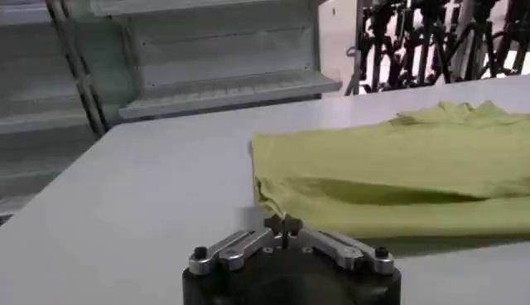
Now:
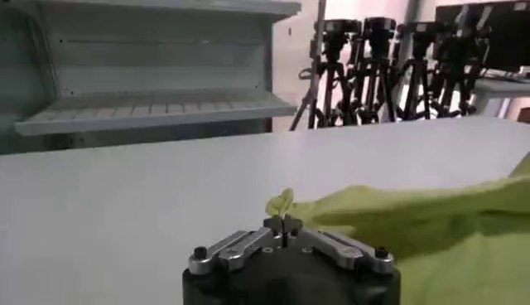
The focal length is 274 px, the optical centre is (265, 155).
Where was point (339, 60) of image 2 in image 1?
[386, 34]
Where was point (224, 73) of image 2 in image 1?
[275, 57]
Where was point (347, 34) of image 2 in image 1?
[394, 6]
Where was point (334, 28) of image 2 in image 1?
[379, 2]
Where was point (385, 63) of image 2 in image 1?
[439, 30]
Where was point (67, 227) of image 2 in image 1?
[168, 157]
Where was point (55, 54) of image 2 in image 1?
[140, 55]
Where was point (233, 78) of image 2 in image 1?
[283, 61]
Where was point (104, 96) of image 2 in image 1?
[177, 86]
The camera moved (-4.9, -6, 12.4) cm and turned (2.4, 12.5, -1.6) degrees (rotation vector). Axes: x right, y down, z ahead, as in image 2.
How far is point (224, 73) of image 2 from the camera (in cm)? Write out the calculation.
Same point in image 1: (275, 57)
Lens distortion: small
Corrected for the turn = (275, 57) rotated by (-2.4, -12.5, 1.6) degrees = (218, 68)
Shift in x = 218 - 224 = -6 px, too small to triangulate
Depth ≈ 128.8 cm
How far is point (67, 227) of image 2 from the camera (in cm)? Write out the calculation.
Same point in image 1: (168, 157)
Lens distortion: small
Corrected for the turn = (168, 157) rotated by (-2.4, -12.5, 1.6) degrees = (93, 165)
Shift in y = 165 - 227 = -62 px
Pixels from centre = 165 - 155 = 10 px
Depth = (focal length × move down - pixels from centre × move ahead) / shift = (274 × (-6) - 10 × 12.4) / (-62) = (-1644 - 124) / (-62) = -1768 / (-62) = 28.5 cm
